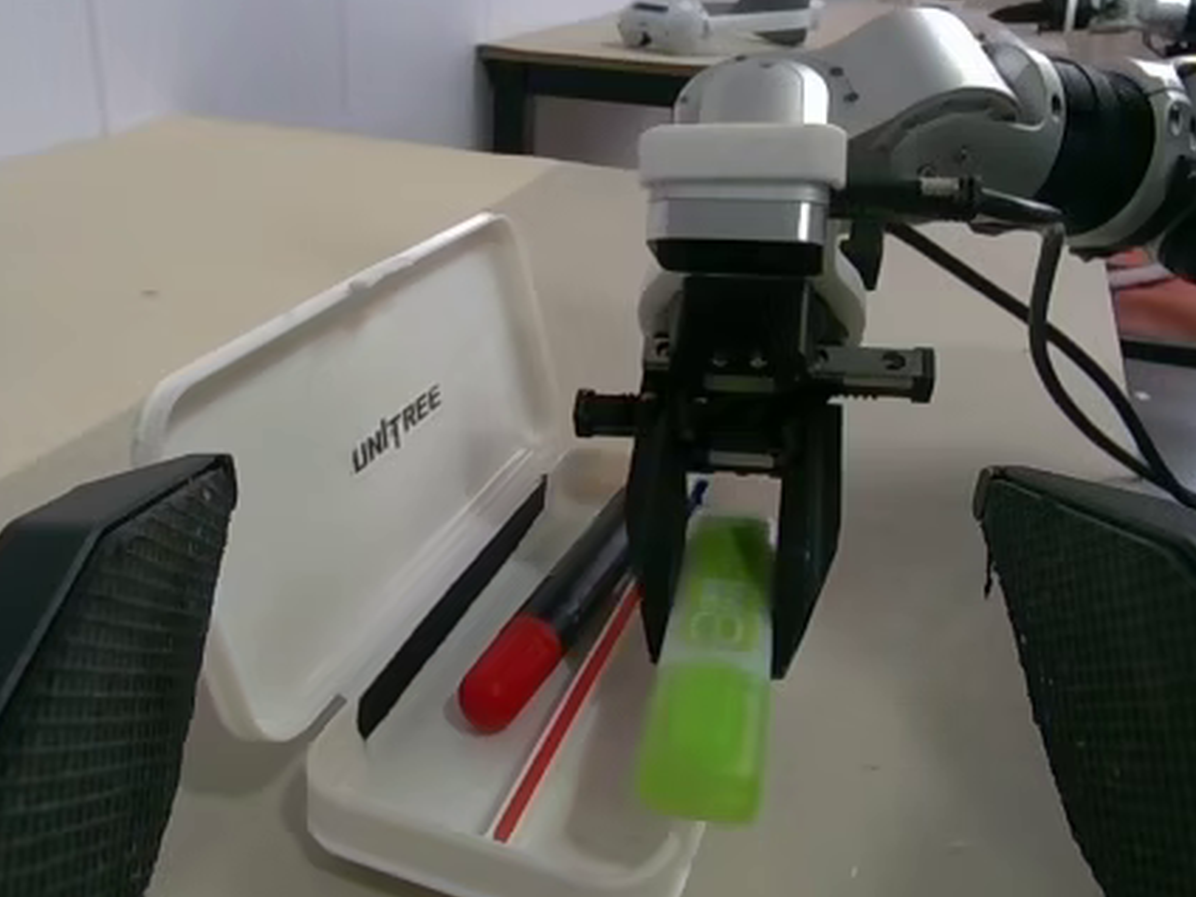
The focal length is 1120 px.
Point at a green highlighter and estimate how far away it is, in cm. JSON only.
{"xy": [698, 771], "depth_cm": 23.1}
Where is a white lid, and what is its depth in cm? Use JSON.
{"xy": [379, 413], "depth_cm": 31.2}
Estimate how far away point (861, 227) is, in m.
0.32
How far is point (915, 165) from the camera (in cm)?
33.9
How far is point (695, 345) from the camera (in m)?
0.29
